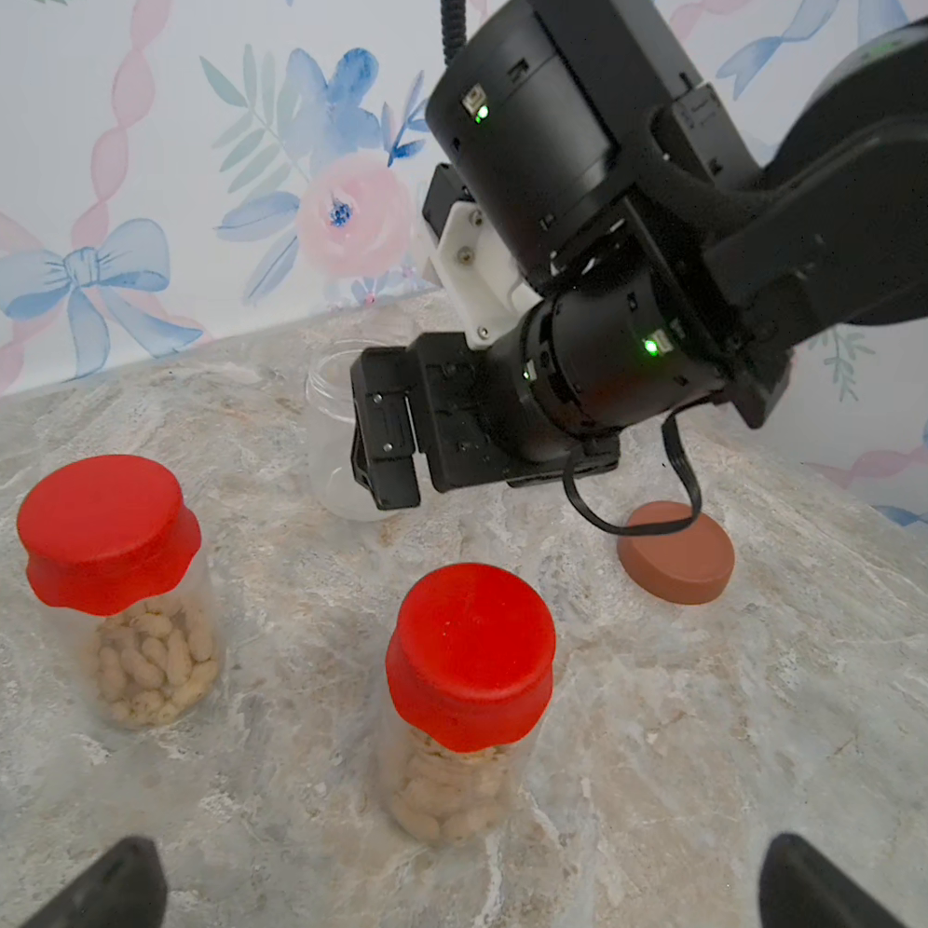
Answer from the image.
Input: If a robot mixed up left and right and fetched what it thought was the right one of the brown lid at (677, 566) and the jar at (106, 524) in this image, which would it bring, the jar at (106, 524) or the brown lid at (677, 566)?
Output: The jar.
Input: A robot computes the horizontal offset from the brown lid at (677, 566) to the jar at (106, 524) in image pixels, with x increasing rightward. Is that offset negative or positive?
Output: Negative.
